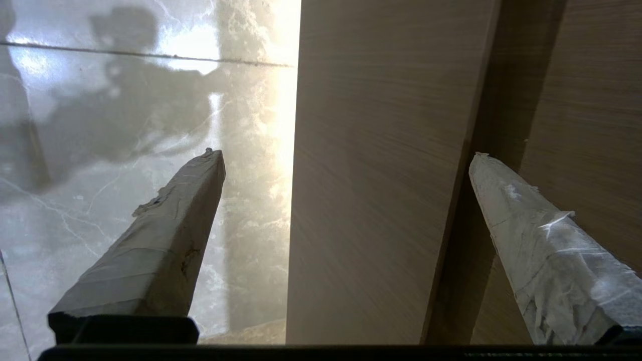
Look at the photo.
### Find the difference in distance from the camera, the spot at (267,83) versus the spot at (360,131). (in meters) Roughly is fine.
0.32 m

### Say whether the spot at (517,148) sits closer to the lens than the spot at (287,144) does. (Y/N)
Y

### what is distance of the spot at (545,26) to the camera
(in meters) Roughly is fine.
0.13 m

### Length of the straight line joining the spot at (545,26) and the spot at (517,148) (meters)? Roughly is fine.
0.05 m

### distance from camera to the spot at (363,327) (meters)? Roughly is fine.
0.28 m

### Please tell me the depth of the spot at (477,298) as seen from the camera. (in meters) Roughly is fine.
0.17 m

